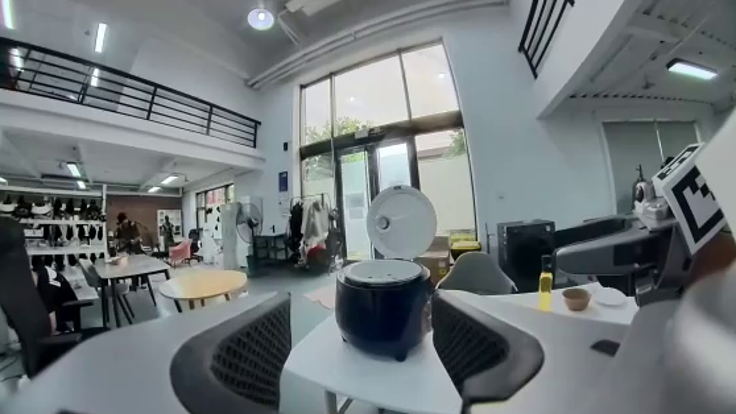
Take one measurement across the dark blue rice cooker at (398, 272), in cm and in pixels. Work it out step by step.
True size ≈ 26.2 cm
Edges: (346, 267), (429, 276)
Size in the image = √((429 - 346)² + (276 - 267)²) = 83 px
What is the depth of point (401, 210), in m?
0.80
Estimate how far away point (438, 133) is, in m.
3.94
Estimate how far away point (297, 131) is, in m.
5.32
